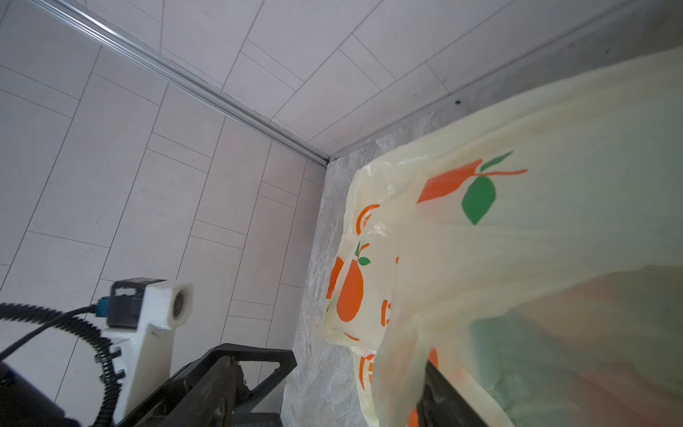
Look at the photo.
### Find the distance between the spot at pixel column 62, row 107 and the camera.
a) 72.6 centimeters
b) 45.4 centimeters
b

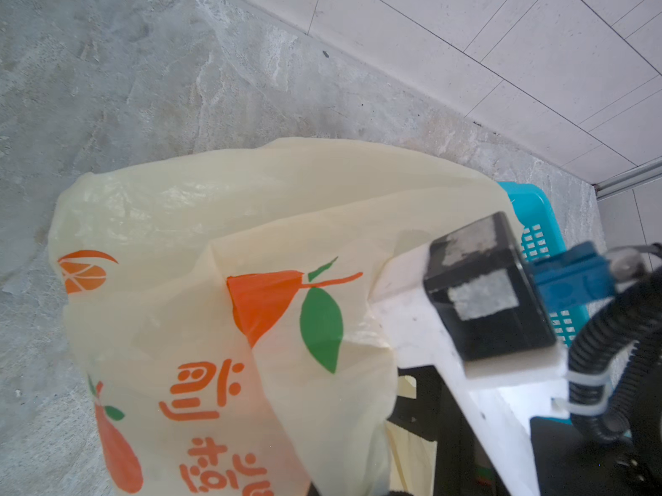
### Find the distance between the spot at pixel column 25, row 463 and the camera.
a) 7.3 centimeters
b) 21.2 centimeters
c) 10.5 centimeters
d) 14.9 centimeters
b

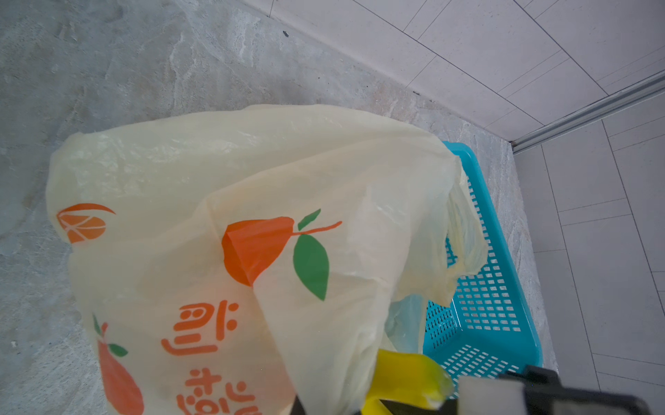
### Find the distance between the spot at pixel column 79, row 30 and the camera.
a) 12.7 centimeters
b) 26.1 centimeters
b

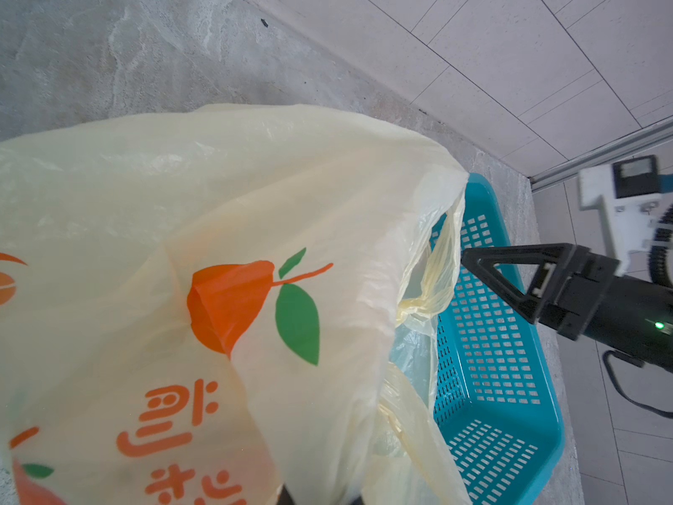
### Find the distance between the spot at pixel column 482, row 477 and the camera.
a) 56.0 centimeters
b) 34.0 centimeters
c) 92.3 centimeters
b

